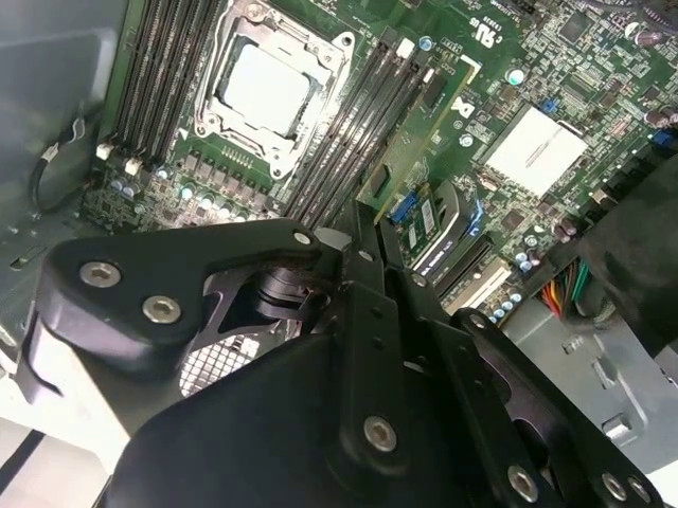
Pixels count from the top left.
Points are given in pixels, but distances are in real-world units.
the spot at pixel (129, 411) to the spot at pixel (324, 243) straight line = 7.5 centimeters
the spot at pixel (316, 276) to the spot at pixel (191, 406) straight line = 6.0 centimeters
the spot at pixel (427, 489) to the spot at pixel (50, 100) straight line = 26.3 centimeters
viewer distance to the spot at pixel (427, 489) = 6.4 centimeters
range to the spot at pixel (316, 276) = 11.8 centimeters
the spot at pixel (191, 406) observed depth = 6.2 centimeters
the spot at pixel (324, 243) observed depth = 12.8 centimeters
